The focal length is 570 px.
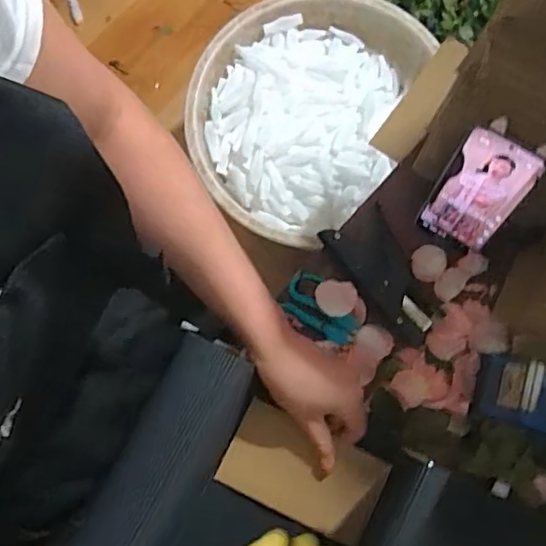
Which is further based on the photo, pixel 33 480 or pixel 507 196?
pixel 507 196

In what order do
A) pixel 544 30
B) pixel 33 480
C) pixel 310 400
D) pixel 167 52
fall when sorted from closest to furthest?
pixel 544 30, pixel 33 480, pixel 310 400, pixel 167 52

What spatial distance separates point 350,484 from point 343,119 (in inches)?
34.55

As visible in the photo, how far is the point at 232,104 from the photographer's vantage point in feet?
4.046

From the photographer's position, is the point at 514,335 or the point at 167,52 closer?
the point at 514,335

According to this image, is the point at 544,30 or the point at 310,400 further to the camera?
the point at 310,400

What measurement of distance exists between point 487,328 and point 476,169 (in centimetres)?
17.1

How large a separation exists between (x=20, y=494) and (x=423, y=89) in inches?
31.75

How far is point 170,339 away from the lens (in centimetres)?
48.9

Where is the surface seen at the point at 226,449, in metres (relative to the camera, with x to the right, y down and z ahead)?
(-0.042, 0.162, 0.529)

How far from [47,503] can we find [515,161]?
465 mm

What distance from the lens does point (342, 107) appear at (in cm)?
122.1

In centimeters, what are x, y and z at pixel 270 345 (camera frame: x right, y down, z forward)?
(-0.1, 6.0, 47.5)

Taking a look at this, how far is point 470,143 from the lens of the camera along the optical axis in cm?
49.8

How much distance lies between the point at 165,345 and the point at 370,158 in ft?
2.749

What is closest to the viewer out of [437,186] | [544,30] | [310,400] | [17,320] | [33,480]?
[17,320]

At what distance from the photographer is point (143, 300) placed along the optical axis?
438 millimetres

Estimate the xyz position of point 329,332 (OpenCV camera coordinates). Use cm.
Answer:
(6.0, 6.3, 60.3)

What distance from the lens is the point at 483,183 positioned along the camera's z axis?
520 mm

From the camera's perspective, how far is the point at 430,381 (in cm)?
57.3

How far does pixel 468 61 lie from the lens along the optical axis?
1.434ft

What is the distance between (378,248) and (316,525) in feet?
0.927

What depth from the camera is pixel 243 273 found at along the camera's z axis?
0.462 meters
